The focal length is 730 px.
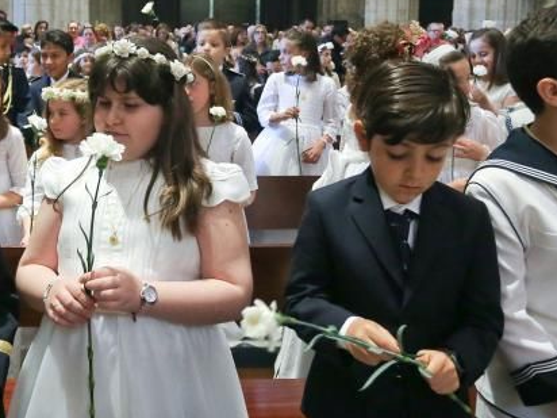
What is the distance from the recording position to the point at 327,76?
19.5 ft

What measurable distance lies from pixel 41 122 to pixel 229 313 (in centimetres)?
152

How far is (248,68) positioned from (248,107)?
1.95 m

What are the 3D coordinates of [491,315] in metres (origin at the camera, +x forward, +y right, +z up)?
(1.63, 0.43, -0.21)

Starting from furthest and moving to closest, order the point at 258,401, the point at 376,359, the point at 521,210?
the point at 258,401 > the point at 521,210 > the point at 376,359

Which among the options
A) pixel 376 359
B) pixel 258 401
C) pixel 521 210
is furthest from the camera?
pixel 258 401

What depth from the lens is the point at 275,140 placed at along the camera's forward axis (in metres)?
5.71

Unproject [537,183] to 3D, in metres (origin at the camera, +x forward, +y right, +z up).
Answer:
(1.72, 0.55, 0.06)

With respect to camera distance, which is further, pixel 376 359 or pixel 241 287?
pixel 241 287

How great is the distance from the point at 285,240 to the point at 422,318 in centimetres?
357

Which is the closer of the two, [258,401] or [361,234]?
[361,234]

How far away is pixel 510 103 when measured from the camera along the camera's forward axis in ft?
15.8

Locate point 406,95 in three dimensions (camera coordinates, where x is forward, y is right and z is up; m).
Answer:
(1.55, 0.26, 0.24)

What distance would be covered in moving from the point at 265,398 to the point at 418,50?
4854 millimetres

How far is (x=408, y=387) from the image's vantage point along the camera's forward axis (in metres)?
1.62

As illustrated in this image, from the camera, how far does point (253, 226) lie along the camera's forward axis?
4.38 metres

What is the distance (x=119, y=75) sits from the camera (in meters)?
1.79

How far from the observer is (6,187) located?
337 cm

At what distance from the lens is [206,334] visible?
76.0 inches

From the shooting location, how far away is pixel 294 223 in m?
4.33

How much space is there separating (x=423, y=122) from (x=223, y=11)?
2434 centimetres

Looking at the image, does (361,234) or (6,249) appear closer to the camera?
(361,234)

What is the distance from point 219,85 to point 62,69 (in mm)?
1628
